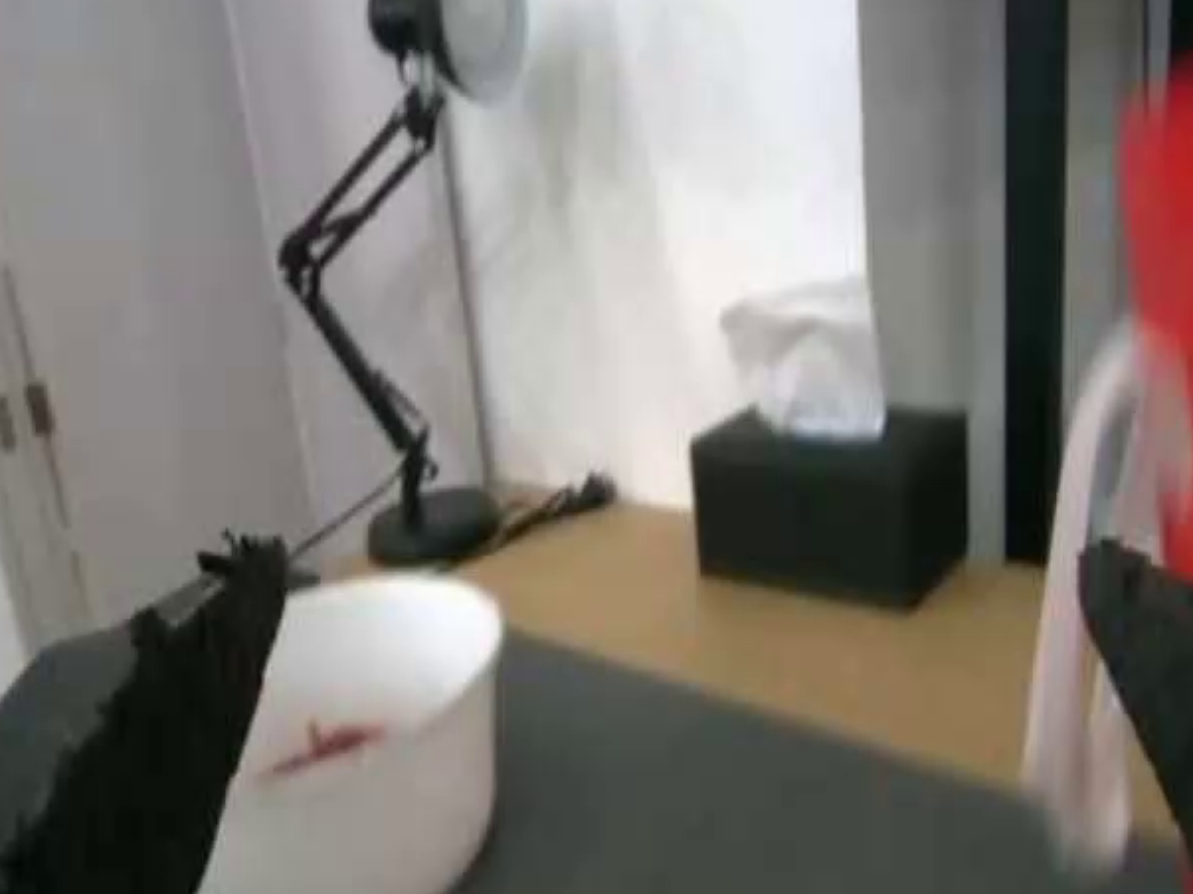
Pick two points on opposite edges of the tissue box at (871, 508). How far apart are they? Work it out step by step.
Actual size ≈ 22.4 cm
Opposite edges: (697, 508), (966, 508)
Apparent size = 966 − 697 = 269 px
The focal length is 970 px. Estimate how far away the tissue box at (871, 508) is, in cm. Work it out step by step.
Depth = focal length × actual size ÷ apparent size = 970 × 22.4 ÷ 269 = 80.8 cm
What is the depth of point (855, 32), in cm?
79.2
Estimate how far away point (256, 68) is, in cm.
130.0
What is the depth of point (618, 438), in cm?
109.2
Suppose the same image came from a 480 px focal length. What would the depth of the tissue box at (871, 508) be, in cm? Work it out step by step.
Depth = focal length × actual size ÷ apparent size = 480 × 22.4 ÷ 269 = 40.0 cm
